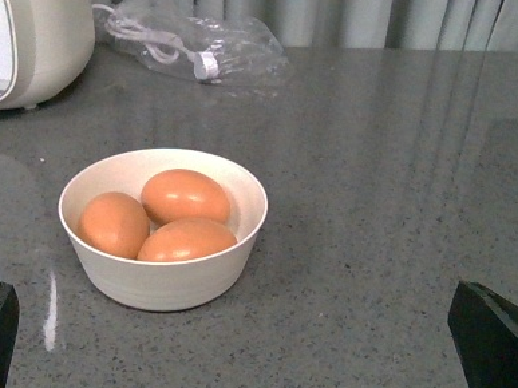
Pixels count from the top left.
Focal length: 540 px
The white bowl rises 0.05 m from the table.
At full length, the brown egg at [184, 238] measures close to 0.05 m.
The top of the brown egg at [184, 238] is 0.04 m above the table.
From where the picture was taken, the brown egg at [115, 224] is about 0.29 m away.
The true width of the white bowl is 0.11 m.
